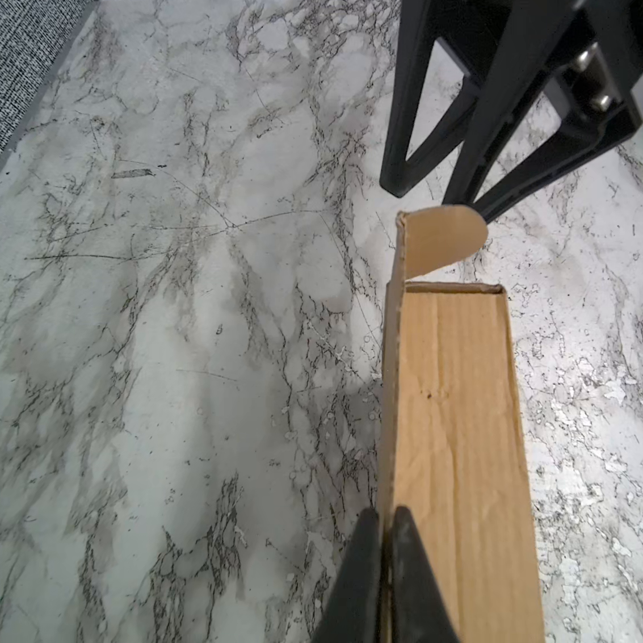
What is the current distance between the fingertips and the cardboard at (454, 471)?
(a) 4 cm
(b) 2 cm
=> a
